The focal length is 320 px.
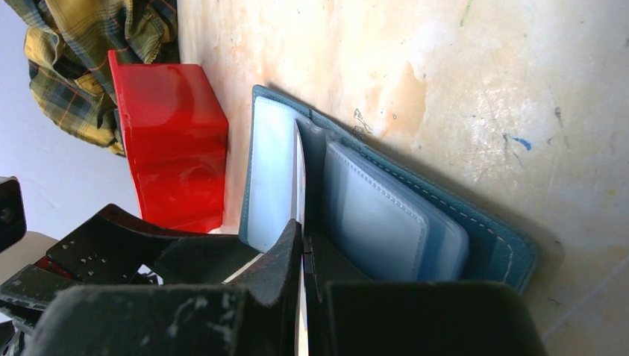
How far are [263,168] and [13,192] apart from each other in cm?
15.2

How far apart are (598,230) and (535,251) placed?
1.3 centimetres

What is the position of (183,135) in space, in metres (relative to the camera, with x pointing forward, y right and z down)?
(0.257, -0.105, -0.034)

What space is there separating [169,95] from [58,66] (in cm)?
23.2

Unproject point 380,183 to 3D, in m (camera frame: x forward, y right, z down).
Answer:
(0.103, 0.021, 0.002)

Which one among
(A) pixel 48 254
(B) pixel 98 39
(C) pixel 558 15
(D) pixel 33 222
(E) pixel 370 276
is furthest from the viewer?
(D) pixel 33 222

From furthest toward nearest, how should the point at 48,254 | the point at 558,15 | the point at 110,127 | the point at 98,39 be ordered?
the point at 110,127 > the point at 98,39 > the point at 48,254 > the point at 558,15

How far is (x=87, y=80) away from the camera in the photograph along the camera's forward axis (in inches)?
15.82

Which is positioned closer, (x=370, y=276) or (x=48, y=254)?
(x=370, y=276)

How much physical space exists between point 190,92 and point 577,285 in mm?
292

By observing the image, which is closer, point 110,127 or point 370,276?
point 370,276

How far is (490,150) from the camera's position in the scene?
0.076 meters

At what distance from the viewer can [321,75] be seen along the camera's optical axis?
0.135 meters

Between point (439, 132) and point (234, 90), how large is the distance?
7.43 inches

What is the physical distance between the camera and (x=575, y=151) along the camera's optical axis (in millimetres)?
61

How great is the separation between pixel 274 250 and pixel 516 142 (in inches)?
2.87

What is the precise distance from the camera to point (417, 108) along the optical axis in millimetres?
94

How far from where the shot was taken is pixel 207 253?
0.235 m

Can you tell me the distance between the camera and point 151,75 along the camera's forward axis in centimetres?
28.8

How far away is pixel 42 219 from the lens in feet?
2.124

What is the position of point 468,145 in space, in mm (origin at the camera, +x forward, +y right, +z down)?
(81, 39, -8)

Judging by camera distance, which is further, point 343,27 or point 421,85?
point 343,27

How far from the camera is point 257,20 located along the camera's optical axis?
184 millimetres
